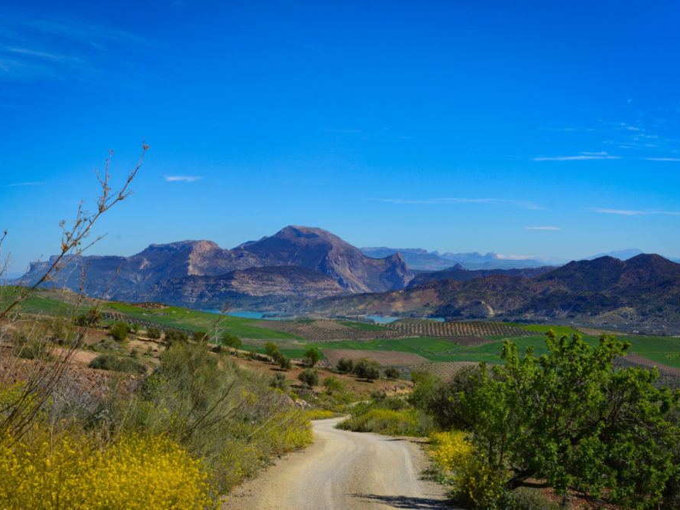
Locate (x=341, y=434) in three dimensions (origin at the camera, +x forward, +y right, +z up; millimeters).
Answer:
(21844, 55, -8387)

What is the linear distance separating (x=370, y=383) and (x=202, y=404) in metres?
45.9

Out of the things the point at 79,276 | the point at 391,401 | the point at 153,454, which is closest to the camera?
the point at 79,276

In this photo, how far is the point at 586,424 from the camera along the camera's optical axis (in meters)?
9.33

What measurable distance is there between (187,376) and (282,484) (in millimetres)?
4156

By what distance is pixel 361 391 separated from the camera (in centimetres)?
4886

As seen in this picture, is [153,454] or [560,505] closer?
[153,454]

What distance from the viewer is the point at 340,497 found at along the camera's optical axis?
32.8 ft

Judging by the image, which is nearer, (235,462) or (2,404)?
(2,404)

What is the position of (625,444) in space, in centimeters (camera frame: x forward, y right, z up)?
(839, 503, -334)

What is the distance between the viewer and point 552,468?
8.61m

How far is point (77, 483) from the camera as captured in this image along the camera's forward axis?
5.31m

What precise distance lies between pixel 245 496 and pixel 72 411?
377 cm

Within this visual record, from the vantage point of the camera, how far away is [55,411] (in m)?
7.84

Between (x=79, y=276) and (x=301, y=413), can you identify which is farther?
(x=301, y=413)

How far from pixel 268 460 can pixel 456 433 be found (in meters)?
9.15

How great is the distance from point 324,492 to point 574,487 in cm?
794

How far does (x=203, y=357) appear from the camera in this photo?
1556 centimetres

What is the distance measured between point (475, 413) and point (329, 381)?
130 feet

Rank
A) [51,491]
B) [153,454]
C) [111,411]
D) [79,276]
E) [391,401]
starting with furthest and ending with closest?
[391,401] > [111,411] > [153,454] > [51,491] > [79,276]

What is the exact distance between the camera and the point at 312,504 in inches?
370

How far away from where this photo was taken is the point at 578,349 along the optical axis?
9.47m

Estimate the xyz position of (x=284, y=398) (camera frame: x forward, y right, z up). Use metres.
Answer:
(21.54, -2.57, -6.62)
